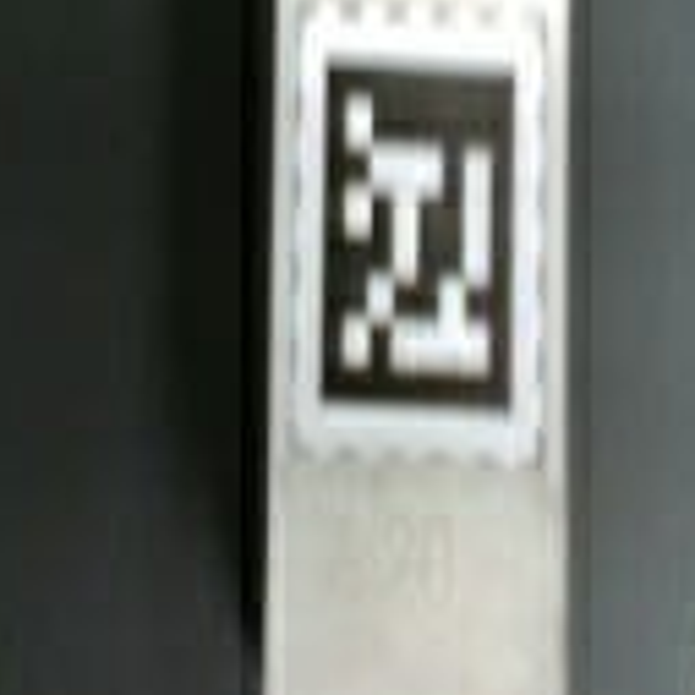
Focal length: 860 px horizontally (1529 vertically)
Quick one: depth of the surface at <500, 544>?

9.0cm

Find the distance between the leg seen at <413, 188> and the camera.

8.9cm

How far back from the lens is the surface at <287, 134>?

8.8cm

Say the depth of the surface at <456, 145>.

8.9cm

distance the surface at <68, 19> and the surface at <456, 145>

5.8cm

